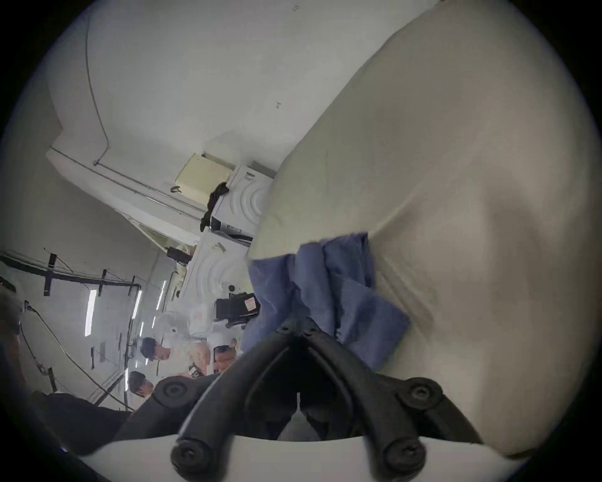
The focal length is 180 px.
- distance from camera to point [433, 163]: 0.137 meters
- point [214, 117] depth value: 1.081 meters
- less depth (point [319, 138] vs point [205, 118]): Point [319, 138]
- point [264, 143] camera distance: 1.284 meters
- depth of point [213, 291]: 1.042 meters
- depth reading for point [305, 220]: 0.400 meters
